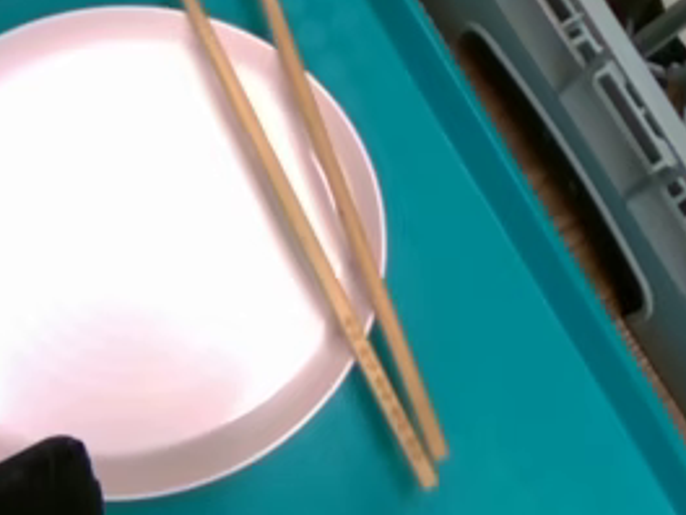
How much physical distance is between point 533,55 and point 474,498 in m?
0.187

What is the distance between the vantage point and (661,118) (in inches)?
11.42

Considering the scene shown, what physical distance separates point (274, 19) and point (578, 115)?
0.130m

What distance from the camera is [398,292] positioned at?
1.208 ft

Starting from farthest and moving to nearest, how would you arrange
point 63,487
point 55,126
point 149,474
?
point 55,126
point 149,474
point 63,487

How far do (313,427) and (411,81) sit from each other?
0.156 meters

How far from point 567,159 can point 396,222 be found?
0.080m

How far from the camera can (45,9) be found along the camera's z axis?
36.4 centimetres

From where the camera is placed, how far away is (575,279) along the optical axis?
0.368 metres

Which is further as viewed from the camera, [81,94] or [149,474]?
[81,94]

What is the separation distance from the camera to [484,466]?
363 mm

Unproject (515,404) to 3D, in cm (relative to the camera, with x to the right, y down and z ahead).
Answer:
(7.6, 6.4, 36.8)

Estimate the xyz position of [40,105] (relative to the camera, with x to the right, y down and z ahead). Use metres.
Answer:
(-0.115, -0.060, 0.350)

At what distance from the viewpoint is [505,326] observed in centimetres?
37.3

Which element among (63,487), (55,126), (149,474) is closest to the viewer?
(63,487)

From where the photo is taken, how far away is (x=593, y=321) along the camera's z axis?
1.207 feet

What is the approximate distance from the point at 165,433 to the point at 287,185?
4.05 inches

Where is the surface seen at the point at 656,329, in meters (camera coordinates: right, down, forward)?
(0.141, 0.033, 0.366)

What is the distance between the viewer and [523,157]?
1.274ft

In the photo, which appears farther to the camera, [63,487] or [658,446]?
[658,446]

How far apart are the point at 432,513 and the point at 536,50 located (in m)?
0.196

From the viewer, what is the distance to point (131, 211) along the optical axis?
0.352 m
